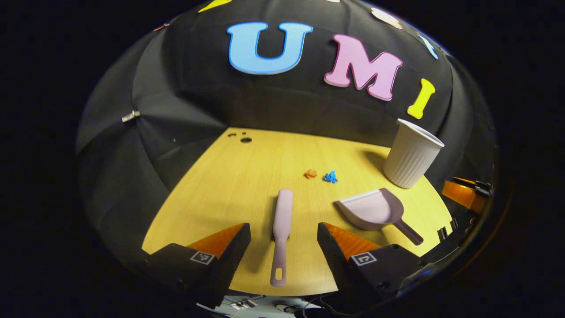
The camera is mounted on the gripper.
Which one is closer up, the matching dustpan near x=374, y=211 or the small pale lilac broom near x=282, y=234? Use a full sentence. Of the matching dustpan near x=374, y=211 and the small pale lilac broom near x=282, y=234, the one in front from the camera's view is the small pale lilac broom.
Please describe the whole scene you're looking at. A light wooden table stands in front of a dark cloth backdrop with large colourful letters on it. On the table are a pale brush, a dustpan, a ribbed bin and small piles of orange and blue bits. Two gripper fingers with orange parts show at the bottom of the view.
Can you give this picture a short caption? Tabletop ready for a tidy-up
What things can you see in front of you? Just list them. Brush, dustpan, bin, small orange and blue bits, table, colourful letters
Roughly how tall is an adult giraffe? About 4.5 to 5.5 metres
